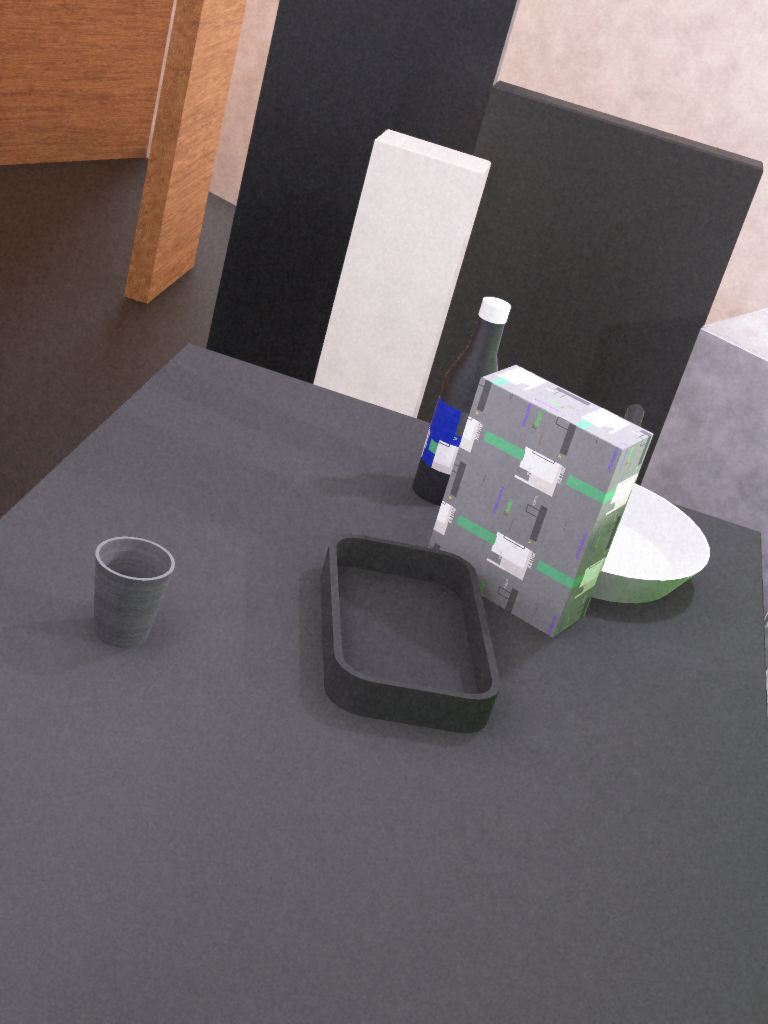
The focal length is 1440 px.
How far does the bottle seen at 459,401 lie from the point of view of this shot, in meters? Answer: 1.53 m
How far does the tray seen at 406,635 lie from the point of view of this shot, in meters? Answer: 1.33 m
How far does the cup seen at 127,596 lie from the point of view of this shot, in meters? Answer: 1.18 m
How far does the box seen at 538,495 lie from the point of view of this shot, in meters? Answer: 1.37 m
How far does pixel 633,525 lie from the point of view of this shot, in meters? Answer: 1.65 m
